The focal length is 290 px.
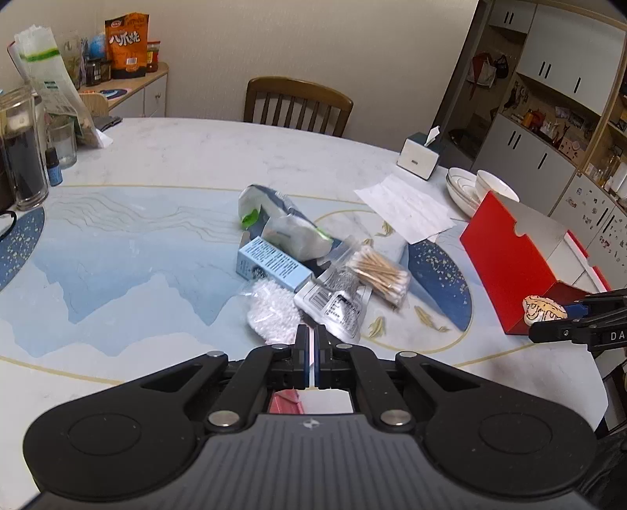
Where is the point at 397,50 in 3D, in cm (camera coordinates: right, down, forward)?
(39.4, -95.4, 103.1)

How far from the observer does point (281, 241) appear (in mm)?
298

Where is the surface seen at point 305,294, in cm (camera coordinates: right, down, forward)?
(-0.4, 2.9, 26.4)

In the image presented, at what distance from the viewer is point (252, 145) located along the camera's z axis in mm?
540

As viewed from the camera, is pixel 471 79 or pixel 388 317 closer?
pixel 388 317

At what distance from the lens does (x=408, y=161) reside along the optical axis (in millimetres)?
633

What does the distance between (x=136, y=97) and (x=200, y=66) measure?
16.68 inches

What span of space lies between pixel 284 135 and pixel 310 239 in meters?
0.420

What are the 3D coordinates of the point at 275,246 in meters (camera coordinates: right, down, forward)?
(-0.037, -0.016, 0.305)

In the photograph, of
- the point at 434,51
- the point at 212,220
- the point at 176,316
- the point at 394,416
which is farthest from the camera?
the point at 434,51

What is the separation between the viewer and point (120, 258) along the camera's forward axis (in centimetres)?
27.3

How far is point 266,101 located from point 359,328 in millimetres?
1162

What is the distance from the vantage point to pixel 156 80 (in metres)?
0.825

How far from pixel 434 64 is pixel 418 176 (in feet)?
3.049

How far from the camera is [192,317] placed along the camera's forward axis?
251 mm

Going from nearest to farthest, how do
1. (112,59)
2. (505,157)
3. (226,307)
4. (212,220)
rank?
1. (226,307)
2. (212,220)
3. (112,59)
4. (505,157)

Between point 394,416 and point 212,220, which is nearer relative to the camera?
point 394,416

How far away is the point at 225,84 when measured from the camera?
3.450 feet

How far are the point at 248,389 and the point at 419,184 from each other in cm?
62.6

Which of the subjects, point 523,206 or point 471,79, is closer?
point 523,206

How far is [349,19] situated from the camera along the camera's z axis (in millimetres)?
913

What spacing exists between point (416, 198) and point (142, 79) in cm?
96.5

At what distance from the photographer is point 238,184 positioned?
42.8 centimetres
